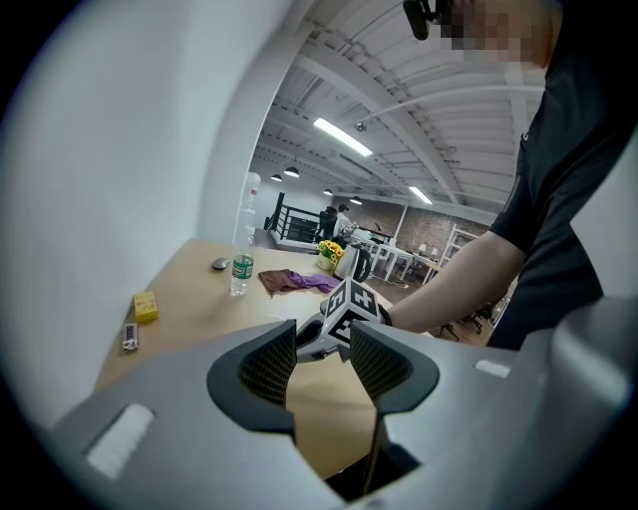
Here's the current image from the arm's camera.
Between the point at <399, 241> and the point at <334, 156>, the one that lies farther from the camera is the point at <399, 241>.
When the point at <192, 223> and the point at <380, 218> are compared by distance to the camera, the closer is the point at <192, 223>.
A string stretched from the point at <297, 151> to the point at <295, 131> would measure 1.0 meters.
The point at <297, 151> is at a depth of 4.6 meters.
In the comparison between the point at <197, 254> and the point at <295, 131>, the closer to the camera is the point at <197, 254>.
